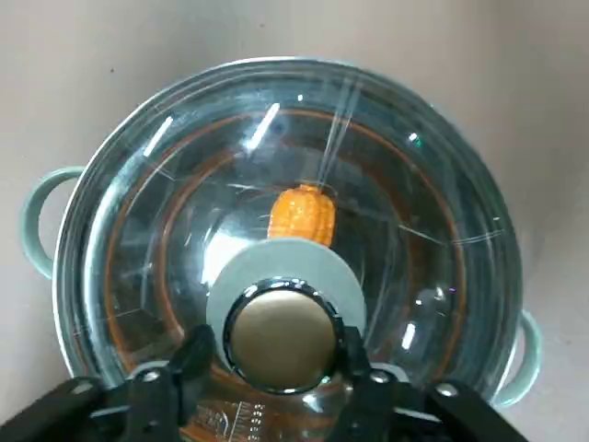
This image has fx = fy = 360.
The camera sees the lid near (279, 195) at a depth of 0.20 metres.
On the wrist cam picture, the lid is away from where the fingers aim, vertically, by 0.06 metres up.
Using the gripper's own axes, the move from the fingertips to the round metal knob is 0.00 metres right, 0.01 metres up and 0.02 metres back.
